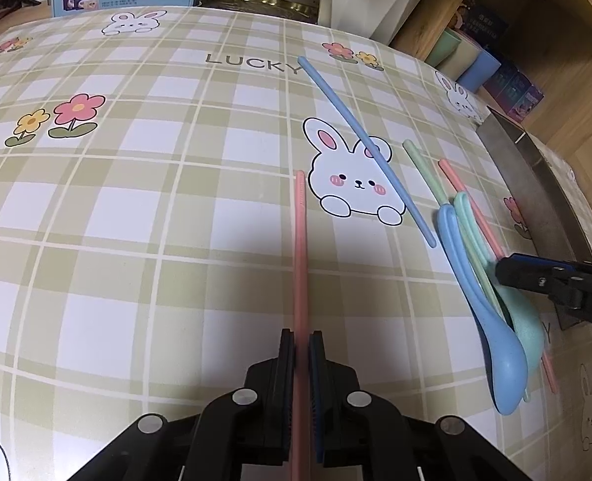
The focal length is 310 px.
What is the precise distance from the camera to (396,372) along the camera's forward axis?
0.447 ft

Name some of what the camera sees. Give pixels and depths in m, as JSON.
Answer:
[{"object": "pink chopstick", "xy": [299, 248], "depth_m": 0.158}, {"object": "table", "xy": [111, 238], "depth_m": 0.129}]

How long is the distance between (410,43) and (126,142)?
0.453 m

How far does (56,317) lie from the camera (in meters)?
0.102

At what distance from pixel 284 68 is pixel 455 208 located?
7.87 inches

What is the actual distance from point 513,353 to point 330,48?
375 millimetres

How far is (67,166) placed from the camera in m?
0.141

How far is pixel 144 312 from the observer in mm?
118

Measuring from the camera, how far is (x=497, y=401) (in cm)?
13.7

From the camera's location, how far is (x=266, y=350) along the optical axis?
0.125m

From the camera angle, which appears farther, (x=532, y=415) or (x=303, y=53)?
(x=303, y=53)

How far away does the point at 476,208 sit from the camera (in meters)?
0.230

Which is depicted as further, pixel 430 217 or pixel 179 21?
pixel 179 21

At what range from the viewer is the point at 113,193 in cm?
14.2

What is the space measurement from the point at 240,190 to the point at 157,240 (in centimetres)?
5.4

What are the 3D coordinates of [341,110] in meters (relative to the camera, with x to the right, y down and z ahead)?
(0.038, -0.110, 0.240)

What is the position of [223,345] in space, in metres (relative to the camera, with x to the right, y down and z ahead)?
(-0.031, 0.044, 0.121)

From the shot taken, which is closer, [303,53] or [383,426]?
[383,426]
